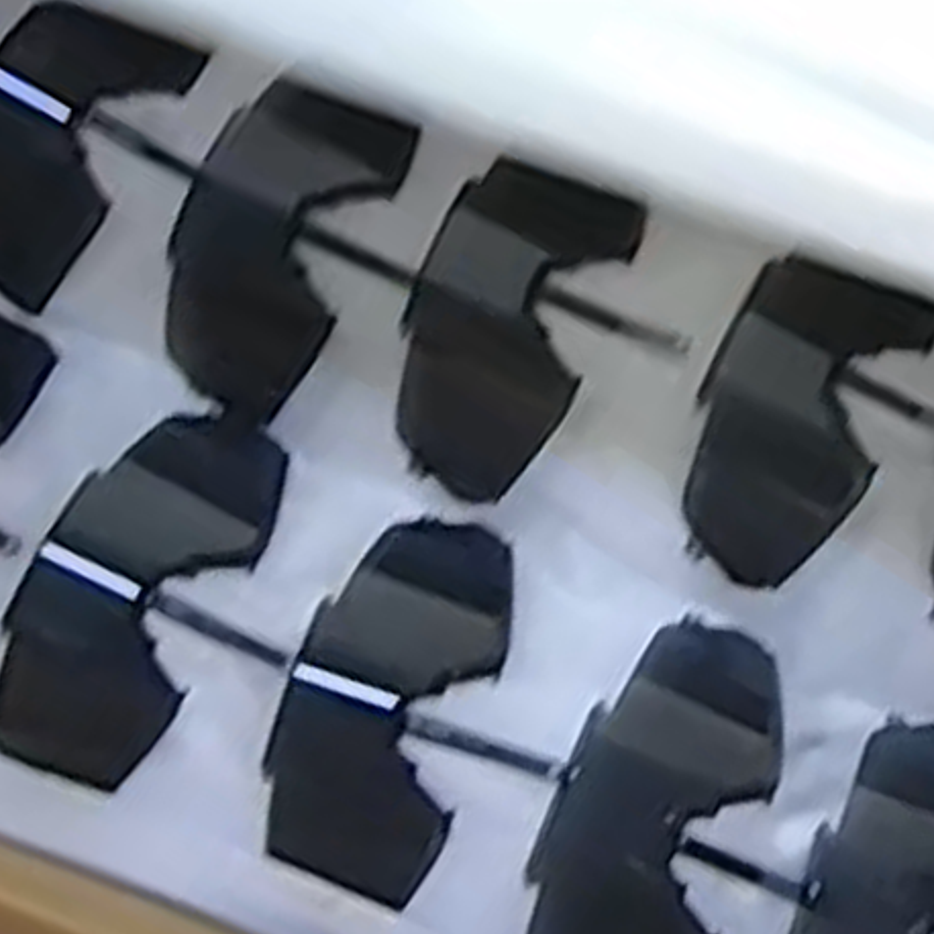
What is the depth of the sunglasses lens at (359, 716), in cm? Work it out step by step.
Endpoints: (443, 523), (325, 883)
Actual size ≈ 12.2 cm
Size in pixels = √((443 - 325)² + (883 - 523)²) = 379 px
Focal length ≈ 1610 px
Distance from the camera = focal length × actual size / size in pixels = 1610 × 12.2 / 379 = 51.8 cm
